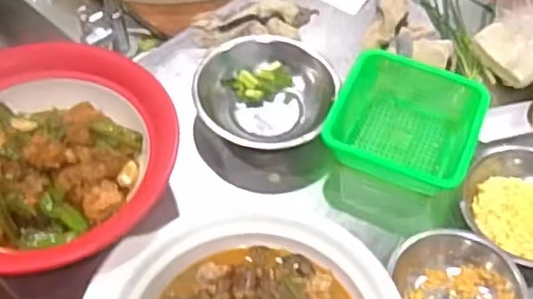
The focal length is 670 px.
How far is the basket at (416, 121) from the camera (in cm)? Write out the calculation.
Endpoints: (335, 98), (477, 146)
Actual size ≈ 18.9 cm
Size in pixels = √((477 − 335)² + (146 − 98)²) = 150 px
Distance = focal length × actual size ÷ size in pixels = 670 × 18.9 ÷ 150 = 84.4 cm
